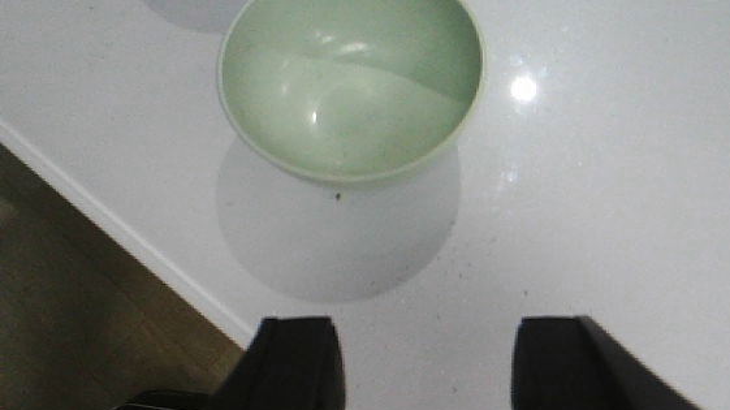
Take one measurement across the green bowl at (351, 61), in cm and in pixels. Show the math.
True size: about 12.9 cm
Opposite edges: (219, 71), (480, 71)
Size in pixels = 480 - 219 = 261 px
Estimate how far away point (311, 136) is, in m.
0.360
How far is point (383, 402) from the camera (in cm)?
31.5
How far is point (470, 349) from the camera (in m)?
0.323
